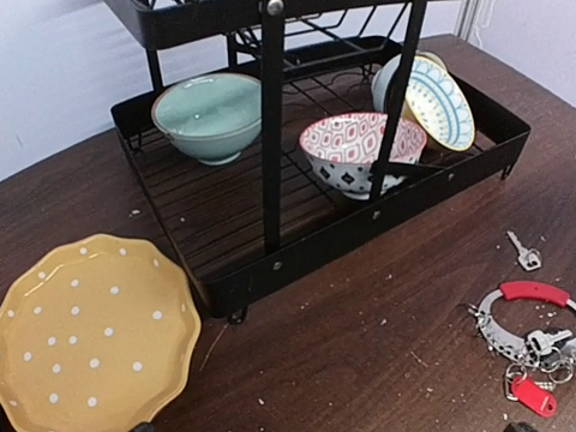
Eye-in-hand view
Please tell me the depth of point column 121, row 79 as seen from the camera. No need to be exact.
49 cm.
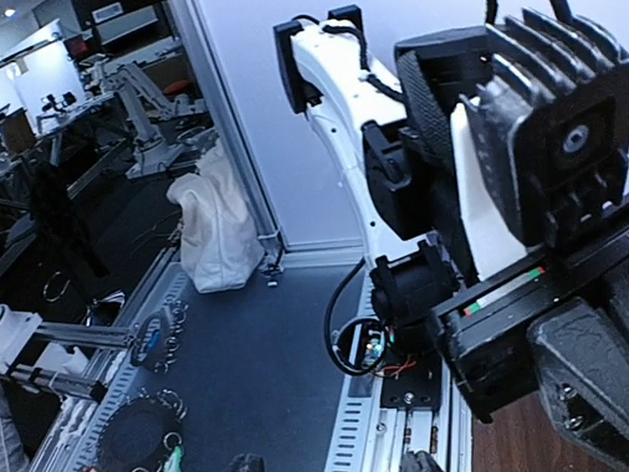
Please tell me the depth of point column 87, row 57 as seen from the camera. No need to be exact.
353 cm.
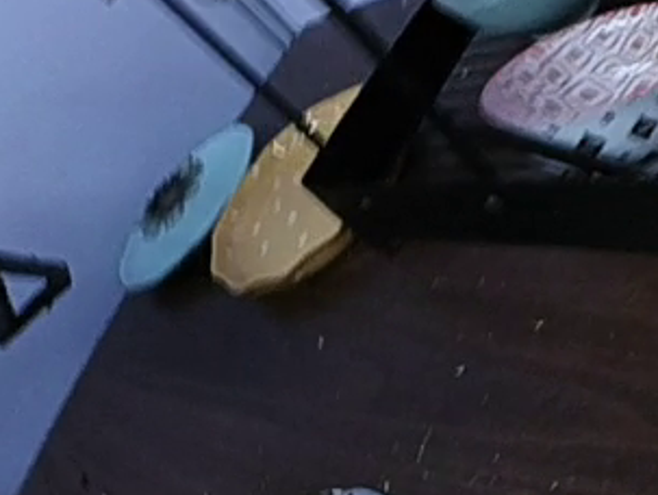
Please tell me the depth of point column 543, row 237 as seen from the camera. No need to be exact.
34 cm.
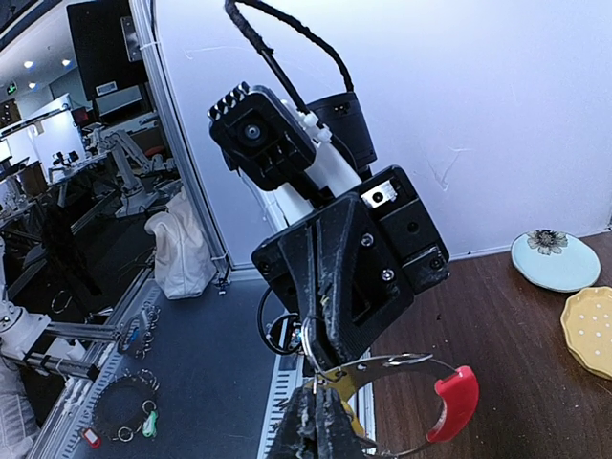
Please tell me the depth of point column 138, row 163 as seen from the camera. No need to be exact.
112 cm.
